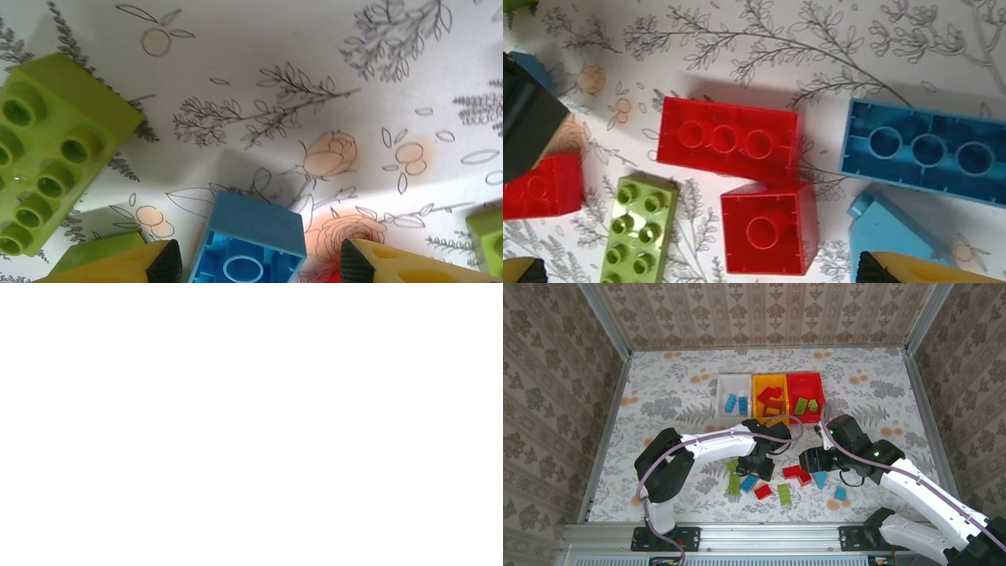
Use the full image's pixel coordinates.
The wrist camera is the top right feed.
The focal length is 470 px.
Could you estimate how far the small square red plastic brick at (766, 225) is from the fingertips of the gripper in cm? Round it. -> 10 centimeters
